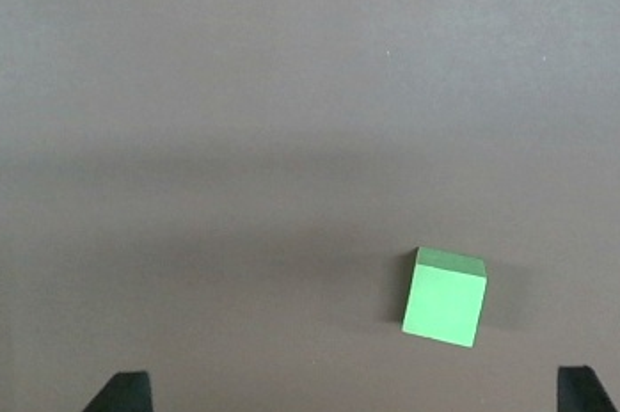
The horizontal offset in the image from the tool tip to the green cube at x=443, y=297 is 1.9in right.
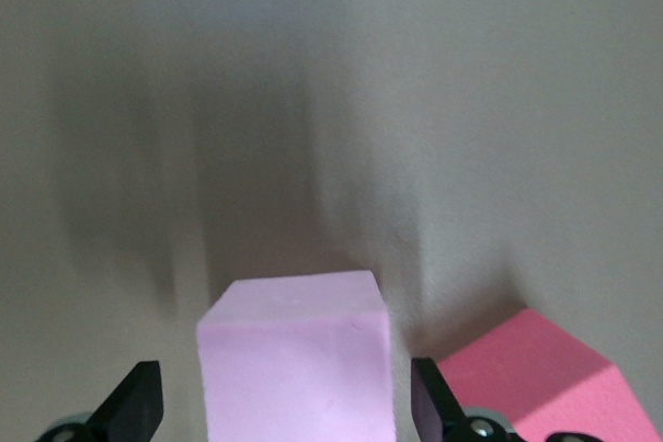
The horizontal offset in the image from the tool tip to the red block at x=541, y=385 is 3.4in right.
